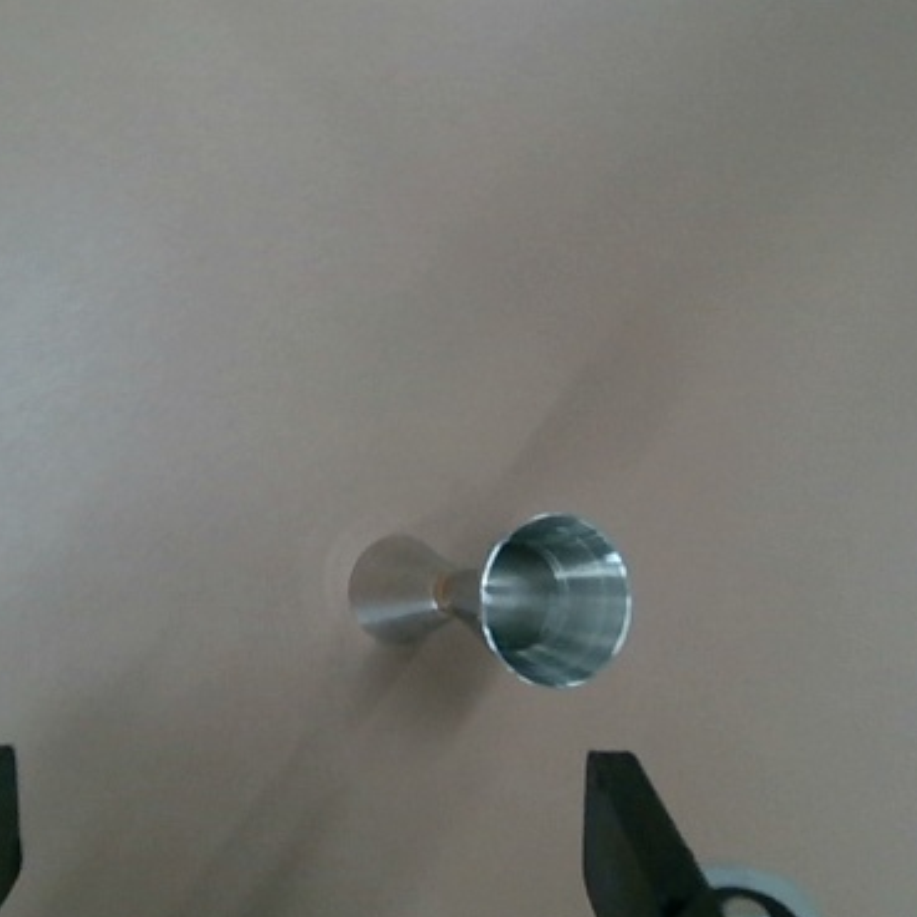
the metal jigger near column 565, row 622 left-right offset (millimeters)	71 right
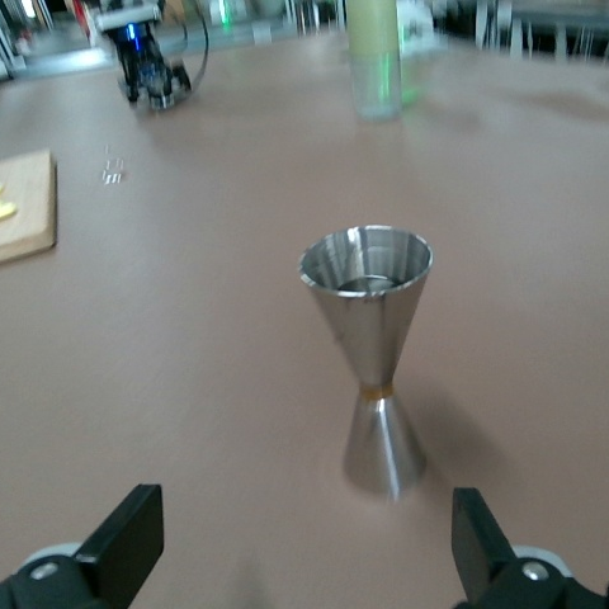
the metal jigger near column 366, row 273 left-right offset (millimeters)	20 right
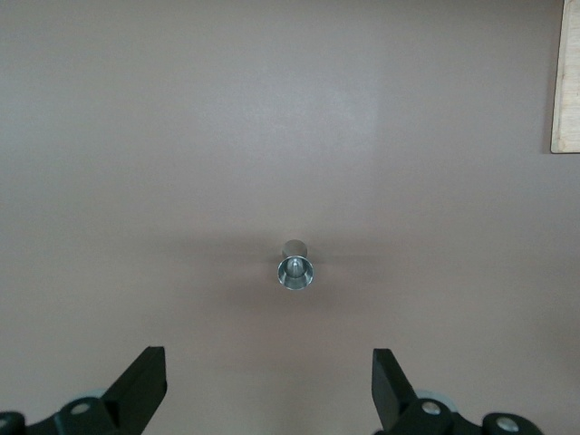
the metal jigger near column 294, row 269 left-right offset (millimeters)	12 right
